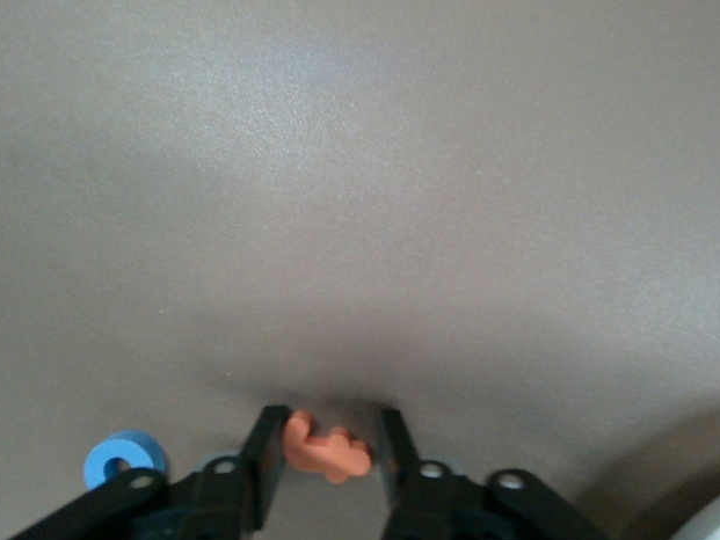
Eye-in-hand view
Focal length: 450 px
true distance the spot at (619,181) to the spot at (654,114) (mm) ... 25
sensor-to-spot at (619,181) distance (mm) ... 150
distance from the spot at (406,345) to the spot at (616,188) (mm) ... 89
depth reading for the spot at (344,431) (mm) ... 157
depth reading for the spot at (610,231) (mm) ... 150
